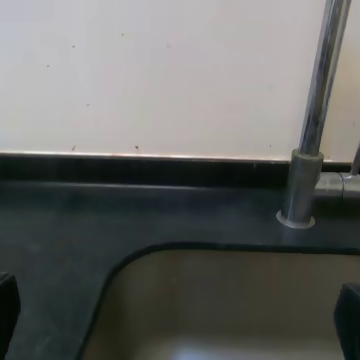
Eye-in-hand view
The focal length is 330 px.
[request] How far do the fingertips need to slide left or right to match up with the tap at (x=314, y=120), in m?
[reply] 0.144 right
